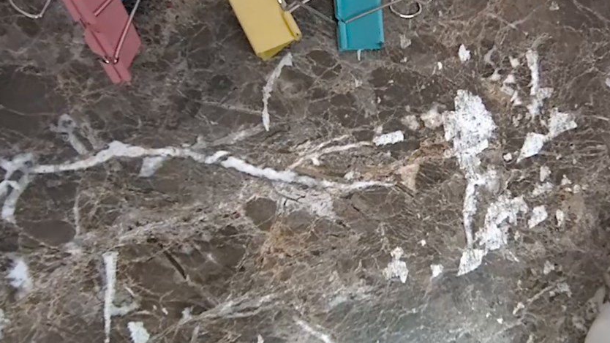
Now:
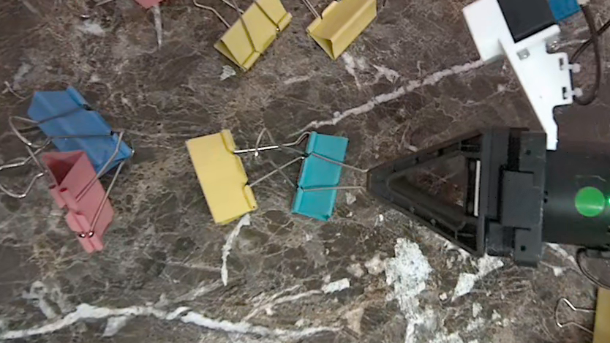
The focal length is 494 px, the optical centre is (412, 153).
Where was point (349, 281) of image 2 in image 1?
[404, 134]
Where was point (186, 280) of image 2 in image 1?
[224, 122]
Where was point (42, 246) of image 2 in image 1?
[66, 76]
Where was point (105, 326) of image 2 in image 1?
[141, 166]
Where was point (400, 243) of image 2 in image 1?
[461, 96]
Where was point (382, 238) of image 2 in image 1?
[441, 88]
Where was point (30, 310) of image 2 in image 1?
[60, 144]
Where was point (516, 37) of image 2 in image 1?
moved
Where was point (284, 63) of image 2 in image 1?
out of view
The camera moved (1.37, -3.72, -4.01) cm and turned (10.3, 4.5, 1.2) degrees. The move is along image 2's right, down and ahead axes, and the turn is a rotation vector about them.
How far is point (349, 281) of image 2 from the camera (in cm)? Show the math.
Match in image 1: (404, 134)
Lens distortion: small, but non-square pixels can throw off triangulation
Depth ≈ 32.6 cm
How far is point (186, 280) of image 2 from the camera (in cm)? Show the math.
Match in image 1: (224, 122)
Lens distortion: small, but non-square pixels can throw off triangulation
Depth ≈ 29.4 cm
